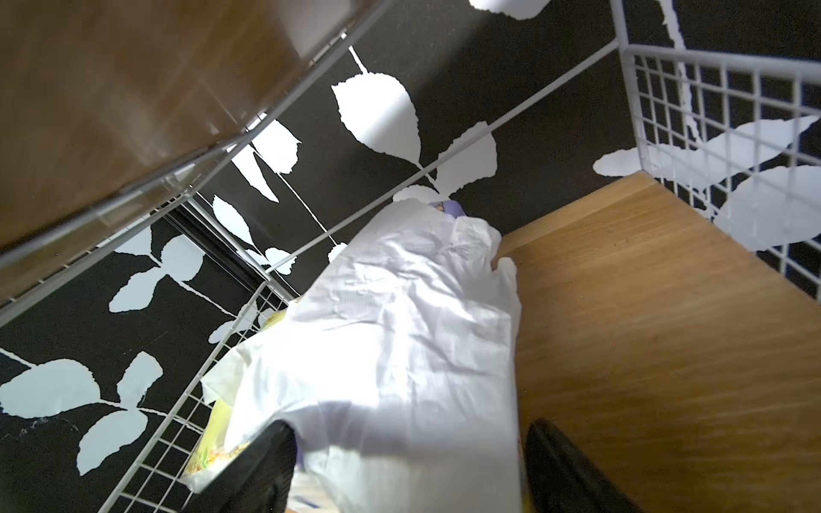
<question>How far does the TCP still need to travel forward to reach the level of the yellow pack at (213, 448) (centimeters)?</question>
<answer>3.5</answer>
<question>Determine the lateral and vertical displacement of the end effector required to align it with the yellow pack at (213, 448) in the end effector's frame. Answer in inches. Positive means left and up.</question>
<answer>(4.2, -2.6)</answer>
